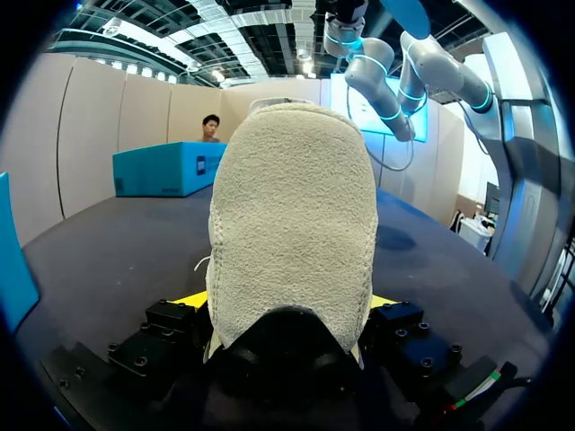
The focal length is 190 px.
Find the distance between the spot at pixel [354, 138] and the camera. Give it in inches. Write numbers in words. Three inches.
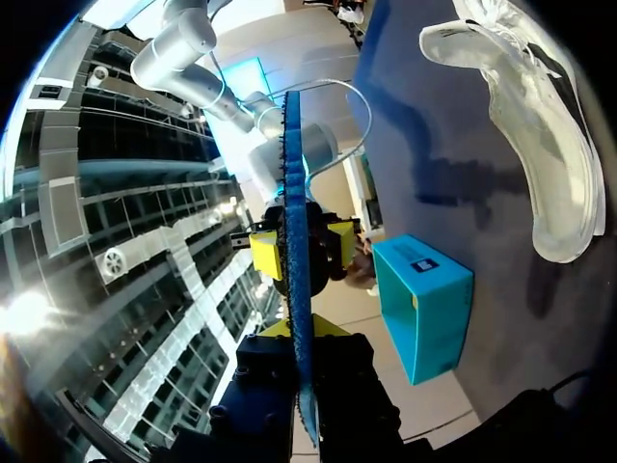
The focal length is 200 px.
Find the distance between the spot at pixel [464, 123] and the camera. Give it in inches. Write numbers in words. Nine inches.
